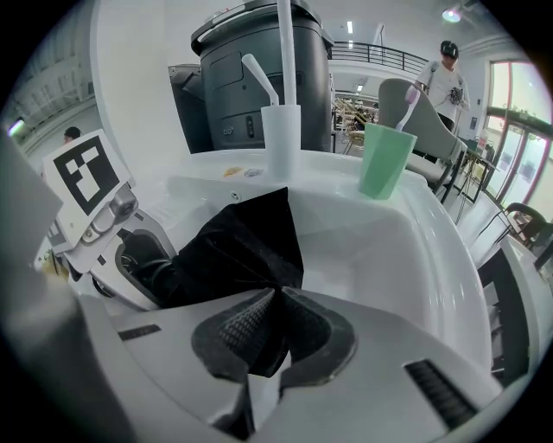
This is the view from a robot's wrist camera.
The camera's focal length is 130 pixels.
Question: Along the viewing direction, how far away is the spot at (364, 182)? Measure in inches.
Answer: 6.3

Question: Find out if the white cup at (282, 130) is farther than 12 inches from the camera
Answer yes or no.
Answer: No.

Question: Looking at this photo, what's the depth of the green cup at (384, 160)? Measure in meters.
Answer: 0.120

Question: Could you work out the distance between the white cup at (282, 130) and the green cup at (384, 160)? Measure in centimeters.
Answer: 13.4

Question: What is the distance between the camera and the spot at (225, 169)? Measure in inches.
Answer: 11.0

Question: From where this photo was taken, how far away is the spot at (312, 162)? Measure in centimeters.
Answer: 23.2

